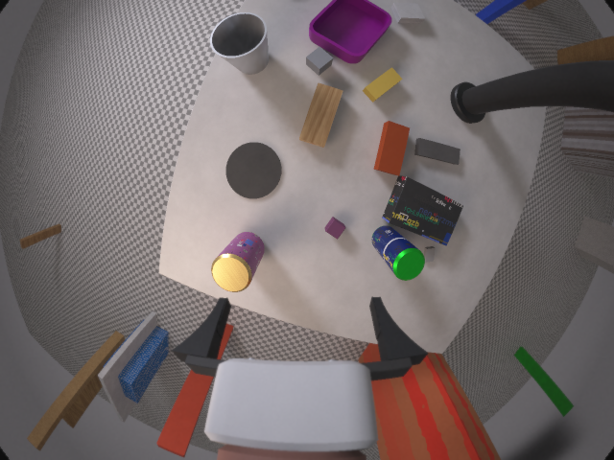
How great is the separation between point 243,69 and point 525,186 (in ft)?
2.284

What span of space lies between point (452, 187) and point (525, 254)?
1.844 meters

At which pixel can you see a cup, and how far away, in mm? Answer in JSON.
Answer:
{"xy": [241, 40], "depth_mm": 307}

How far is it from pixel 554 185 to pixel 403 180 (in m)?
2.173

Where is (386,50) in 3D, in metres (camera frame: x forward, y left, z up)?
(0.342, -0.154, 0.349)

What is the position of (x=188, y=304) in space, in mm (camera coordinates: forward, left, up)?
(1462, 843, -529)

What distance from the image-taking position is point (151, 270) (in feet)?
4.572

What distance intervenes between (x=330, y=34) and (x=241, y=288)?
48.2 cm

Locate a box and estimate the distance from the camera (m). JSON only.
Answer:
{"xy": [422, 210], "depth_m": 0.388}

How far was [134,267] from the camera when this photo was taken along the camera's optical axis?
4.563ft

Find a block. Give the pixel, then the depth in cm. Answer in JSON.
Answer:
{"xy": [320, 115], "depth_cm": 35.8}

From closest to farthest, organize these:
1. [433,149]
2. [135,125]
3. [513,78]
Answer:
1. [513,78]
2. [433,149]
3. [135,125]

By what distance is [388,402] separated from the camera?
3.359 feet

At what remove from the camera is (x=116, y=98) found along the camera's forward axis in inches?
41.28

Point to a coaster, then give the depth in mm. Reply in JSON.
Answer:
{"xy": [253, 170], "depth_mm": 407}

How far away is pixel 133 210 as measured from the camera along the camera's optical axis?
50.08 inches

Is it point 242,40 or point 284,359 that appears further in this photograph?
point 284,359

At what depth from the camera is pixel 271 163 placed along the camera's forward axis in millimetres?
404

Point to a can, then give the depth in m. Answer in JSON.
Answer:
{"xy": [238, 262], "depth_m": 0.329}

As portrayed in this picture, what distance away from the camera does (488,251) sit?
457 millimetres

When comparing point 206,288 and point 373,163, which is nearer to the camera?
point 373,163

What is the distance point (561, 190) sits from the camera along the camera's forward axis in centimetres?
120.1
